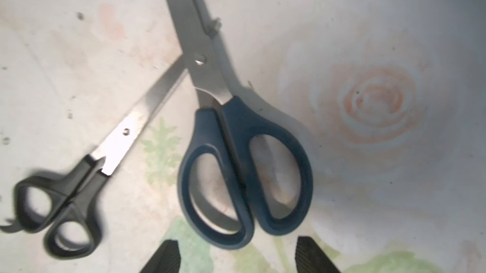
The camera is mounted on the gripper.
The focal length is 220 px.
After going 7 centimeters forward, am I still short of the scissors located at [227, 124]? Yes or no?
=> No
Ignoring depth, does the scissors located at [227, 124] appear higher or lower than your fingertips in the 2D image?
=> Higher
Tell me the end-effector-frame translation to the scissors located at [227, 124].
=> Left 0.2 centimeters, up 3.6 centimeters and forward 3.5 centimeters
